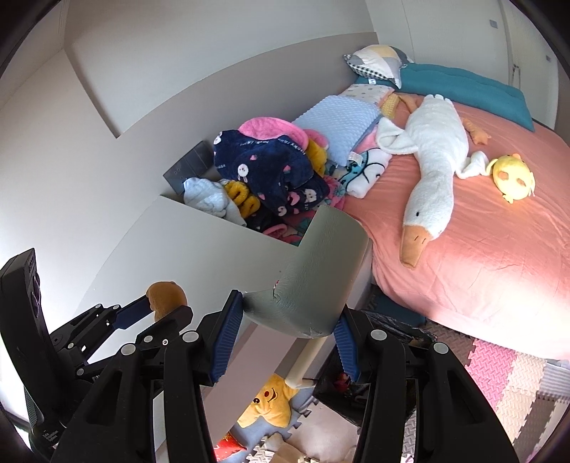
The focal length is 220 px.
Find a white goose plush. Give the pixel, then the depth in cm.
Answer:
[435, 171], 52.3 cm

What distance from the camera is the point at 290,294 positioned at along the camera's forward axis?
84 millimetres

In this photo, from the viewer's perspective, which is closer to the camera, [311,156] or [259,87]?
[311,156]

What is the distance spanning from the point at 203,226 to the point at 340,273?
0.34 metres

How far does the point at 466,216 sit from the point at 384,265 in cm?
32.4

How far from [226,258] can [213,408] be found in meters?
0.23

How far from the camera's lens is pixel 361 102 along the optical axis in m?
0.78

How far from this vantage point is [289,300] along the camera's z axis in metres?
0.08

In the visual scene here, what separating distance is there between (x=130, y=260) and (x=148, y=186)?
230 mm

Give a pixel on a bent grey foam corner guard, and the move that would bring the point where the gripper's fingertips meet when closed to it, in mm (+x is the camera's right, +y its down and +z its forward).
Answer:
(321, 271), offset (14, -24, -42)

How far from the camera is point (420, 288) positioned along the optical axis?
61.8 cm

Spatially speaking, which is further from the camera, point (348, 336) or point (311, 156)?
point (311, 156)

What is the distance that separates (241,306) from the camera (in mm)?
113

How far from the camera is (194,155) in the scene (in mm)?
601

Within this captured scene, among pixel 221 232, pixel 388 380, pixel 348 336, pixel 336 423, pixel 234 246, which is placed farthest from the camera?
pixel 336 423

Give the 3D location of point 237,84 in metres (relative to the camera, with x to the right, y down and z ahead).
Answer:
(-0.168, -0.547, 0.621)

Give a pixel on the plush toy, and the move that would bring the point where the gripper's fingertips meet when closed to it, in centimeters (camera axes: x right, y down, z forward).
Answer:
[166,294], offset (-9.9, 0.9, 2.8)

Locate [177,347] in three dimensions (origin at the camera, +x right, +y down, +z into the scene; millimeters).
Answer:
(-39, 39, 65)

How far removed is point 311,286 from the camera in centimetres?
8.5

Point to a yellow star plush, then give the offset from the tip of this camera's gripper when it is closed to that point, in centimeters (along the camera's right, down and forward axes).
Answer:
[267,402], offset (-7.0, 61.7, 56.4)

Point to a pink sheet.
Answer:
[481, 256]

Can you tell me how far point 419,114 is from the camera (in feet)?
2.10
